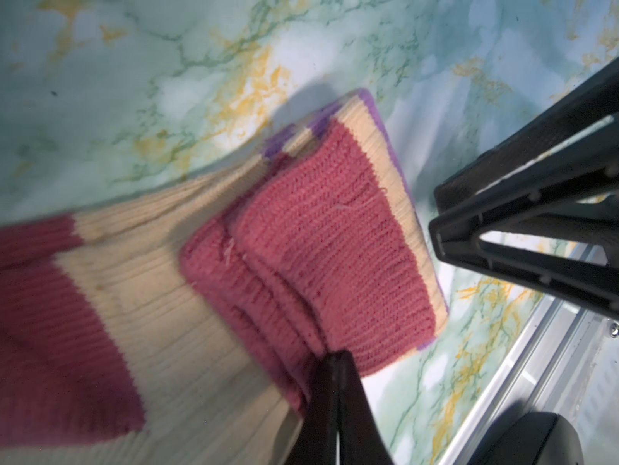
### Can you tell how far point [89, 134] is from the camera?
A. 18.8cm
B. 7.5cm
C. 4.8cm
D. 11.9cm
B. 7.5cm

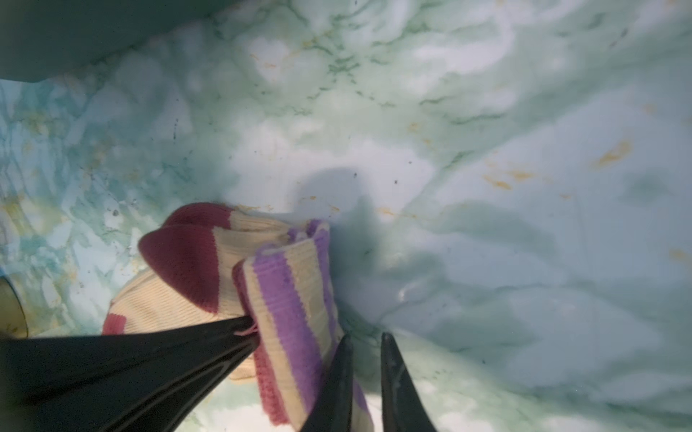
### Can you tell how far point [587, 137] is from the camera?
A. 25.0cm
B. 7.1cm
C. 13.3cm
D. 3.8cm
B. 7.1cm

